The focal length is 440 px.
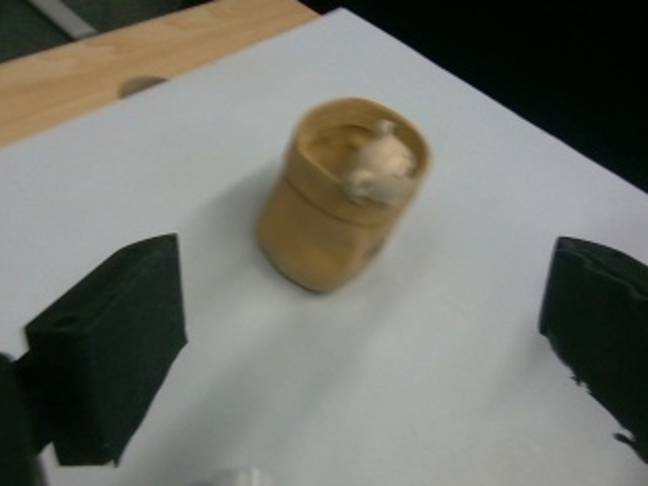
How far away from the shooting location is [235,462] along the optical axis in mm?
188

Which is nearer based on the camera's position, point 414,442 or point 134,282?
point 134,282

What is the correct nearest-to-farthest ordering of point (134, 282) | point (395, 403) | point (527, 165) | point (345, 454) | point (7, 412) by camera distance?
point (7, 412) < point (134, 282) < point (345, 454) < point (395, 403) < point (527, 165)

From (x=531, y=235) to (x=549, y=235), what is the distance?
0.02 meters

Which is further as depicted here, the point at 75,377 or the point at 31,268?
the point at 31,268

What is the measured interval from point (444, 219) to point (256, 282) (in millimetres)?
150

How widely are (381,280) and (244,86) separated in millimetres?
197

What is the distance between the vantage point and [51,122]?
0.30 m

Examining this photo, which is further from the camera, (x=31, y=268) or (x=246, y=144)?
(x=246, y=144)

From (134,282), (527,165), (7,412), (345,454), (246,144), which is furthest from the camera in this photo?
(527,165)

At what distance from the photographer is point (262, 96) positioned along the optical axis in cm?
34.8

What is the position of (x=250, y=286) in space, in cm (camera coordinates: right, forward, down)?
(-4.1, 24.2, 2.4)

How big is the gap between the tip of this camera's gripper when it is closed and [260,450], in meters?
0.12

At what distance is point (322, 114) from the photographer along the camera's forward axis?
0.754ft

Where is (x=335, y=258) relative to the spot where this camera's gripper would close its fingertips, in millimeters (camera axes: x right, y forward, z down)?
(-4, 112, 1)

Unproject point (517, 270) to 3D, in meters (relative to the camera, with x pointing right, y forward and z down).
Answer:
(0.135, 0.307, 0.019)

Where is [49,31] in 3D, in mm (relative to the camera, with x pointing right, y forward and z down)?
(-811, 1277, -626)

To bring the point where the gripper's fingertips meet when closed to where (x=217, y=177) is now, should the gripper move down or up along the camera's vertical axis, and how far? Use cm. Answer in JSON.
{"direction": "up", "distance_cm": 4.9}

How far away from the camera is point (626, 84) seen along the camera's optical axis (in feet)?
2.46

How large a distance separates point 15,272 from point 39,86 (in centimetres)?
17.4

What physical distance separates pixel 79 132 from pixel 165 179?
0.211 feet

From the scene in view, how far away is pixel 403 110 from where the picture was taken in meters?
0.39

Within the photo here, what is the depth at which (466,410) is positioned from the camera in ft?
0.76

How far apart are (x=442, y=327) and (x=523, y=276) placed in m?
0.09

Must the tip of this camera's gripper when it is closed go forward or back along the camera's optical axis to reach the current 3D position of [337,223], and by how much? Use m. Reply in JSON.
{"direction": "forward", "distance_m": 0.097}

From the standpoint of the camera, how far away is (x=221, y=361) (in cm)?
21.2

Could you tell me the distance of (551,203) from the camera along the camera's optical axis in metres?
0.36
